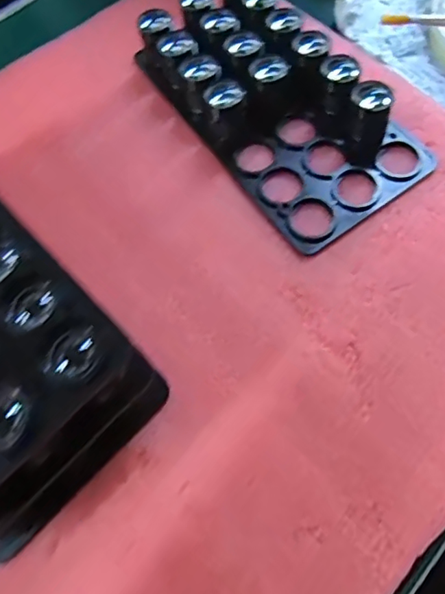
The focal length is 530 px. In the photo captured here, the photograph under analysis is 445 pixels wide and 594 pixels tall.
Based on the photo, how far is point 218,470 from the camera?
0.251m

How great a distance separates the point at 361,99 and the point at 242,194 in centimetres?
8.5

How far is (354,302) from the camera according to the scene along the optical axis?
27.1cm

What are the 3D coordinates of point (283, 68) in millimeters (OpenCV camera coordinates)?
(36, -134, 295)

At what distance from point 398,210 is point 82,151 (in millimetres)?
193

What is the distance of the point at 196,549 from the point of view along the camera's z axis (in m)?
0.242

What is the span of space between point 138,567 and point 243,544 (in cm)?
4.4

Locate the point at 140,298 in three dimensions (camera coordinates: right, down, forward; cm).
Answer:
(-4.2, -0.1, 28.3)

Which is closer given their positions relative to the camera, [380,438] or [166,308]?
[380,438]

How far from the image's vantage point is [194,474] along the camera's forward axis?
0.252m

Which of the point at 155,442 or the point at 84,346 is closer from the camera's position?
the point at 84,346

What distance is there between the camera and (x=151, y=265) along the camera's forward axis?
290 millimetres

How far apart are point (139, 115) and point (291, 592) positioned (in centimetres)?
26.6

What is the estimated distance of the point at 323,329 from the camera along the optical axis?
0.268 meters

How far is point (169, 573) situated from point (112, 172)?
206 mm

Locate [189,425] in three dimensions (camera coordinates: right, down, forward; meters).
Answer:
(-0.014, 0.057, 0.259)

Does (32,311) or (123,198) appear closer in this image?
(32,311)

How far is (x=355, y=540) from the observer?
236 mm

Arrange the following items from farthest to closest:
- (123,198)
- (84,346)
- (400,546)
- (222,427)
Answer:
(123,198) > (222,427) > (400,546) > (84,346)

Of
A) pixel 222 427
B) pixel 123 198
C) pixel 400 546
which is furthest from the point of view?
pixel 123 198

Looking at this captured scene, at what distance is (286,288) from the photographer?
10.95 inches

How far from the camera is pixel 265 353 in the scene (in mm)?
267

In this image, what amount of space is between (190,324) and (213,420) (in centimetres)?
4.7
